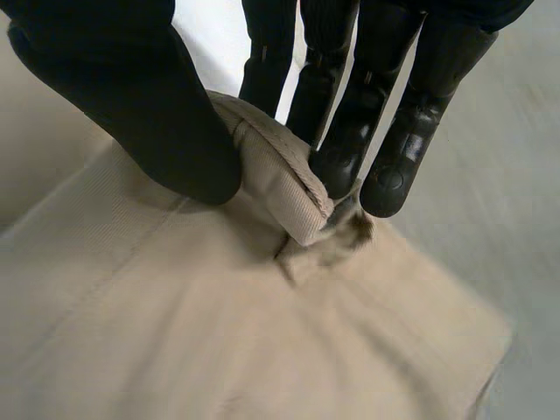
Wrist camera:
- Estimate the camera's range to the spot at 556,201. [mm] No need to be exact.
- 540 mm or so.
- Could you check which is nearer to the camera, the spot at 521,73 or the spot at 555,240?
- Closer: the spot at 555,240
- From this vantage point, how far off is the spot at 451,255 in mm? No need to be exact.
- 591 mm, roughly.
